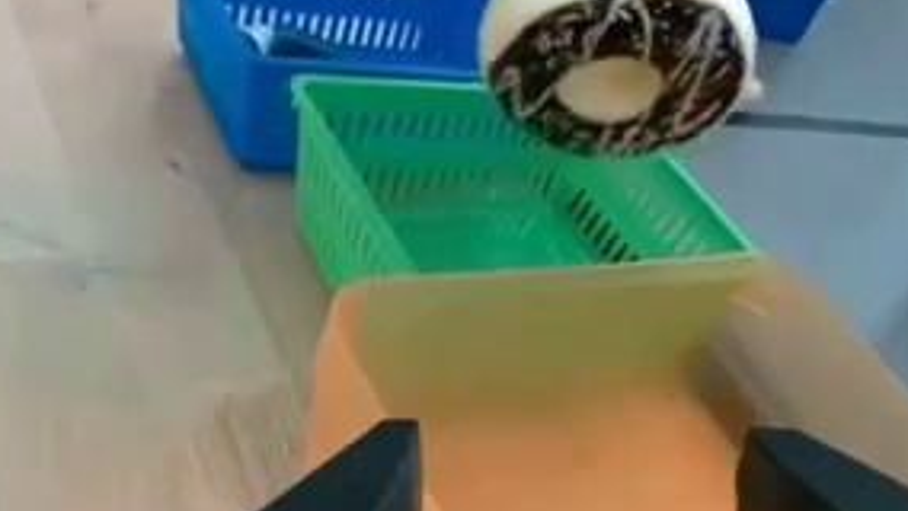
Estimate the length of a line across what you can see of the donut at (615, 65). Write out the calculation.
Actual size ≈ 8.0 cm
Opposite edges: (485, 70), (753, 28)
Size in the image = √((753 − 485)² + (70 − 28)²) = 271 px
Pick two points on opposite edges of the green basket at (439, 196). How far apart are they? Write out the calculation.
Actual size ≈ 15.0 cm
Opposite edges: (297, 182), (684, 172)
Size in the image = √((684 − 297)² + (182 − 172)²) = 387 px
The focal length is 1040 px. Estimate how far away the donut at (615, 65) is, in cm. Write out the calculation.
Distance from the camera = focal length × actual size / size in the image = 1040 × 8.0 / 271 = 30.7 cm
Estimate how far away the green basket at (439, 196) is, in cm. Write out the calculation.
Distance from the camera = focal length × actual size / size in the image = 1040 × 15.0 / 387 = 40.3 cm
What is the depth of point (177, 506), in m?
0.281
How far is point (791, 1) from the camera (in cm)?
319.2
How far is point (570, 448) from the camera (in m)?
0.348
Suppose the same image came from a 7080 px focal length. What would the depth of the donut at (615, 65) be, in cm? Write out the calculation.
Distance from the camera = focal length × actual size / size in the image = 7080 × 8.0 / 271 = 209.0 cm
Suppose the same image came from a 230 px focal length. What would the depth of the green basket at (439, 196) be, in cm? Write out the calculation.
Distance from the camera = focal length × actual size / size in the image = 230 × 15.0 / 387 = 8.9 cm
